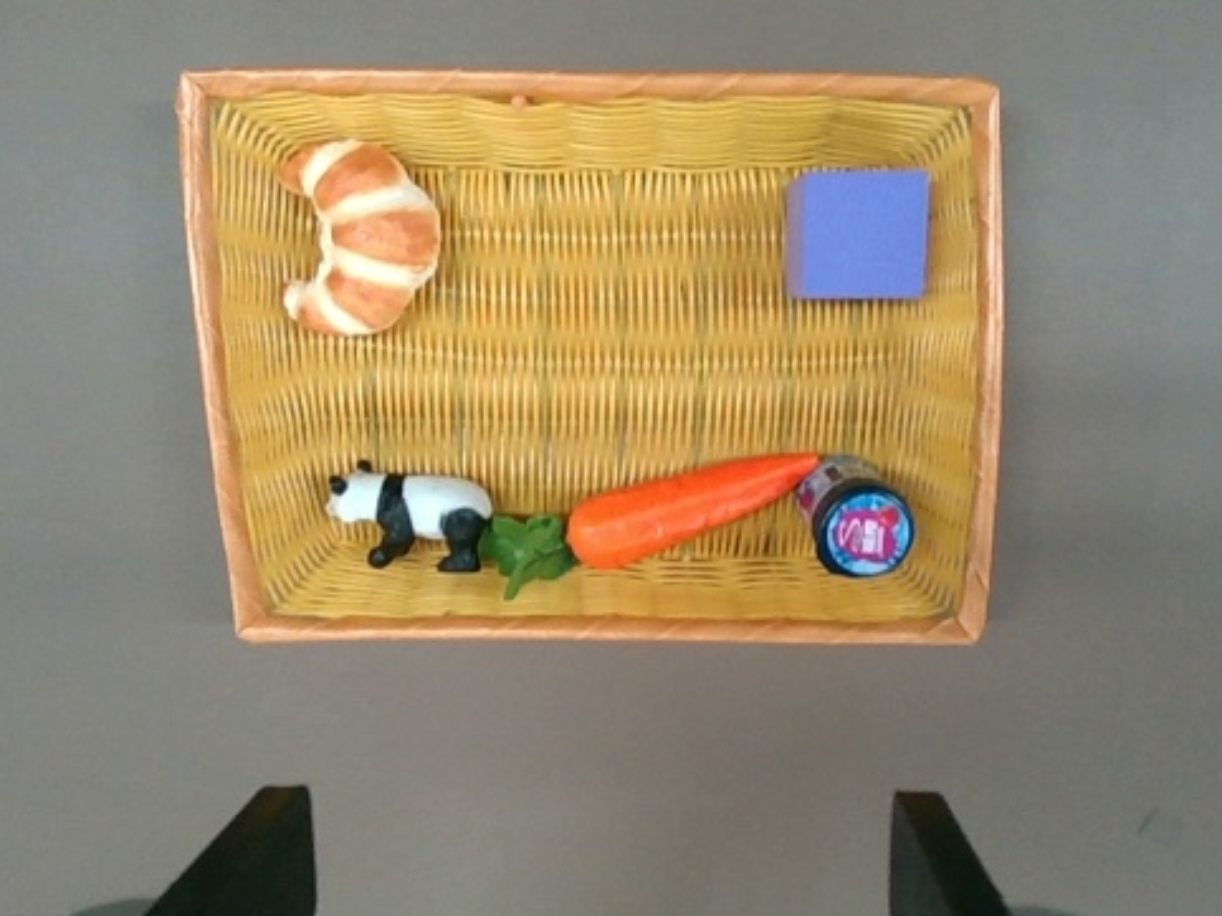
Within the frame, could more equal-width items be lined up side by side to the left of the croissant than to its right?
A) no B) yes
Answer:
A)
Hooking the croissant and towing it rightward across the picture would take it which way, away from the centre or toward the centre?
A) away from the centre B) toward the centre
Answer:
B)
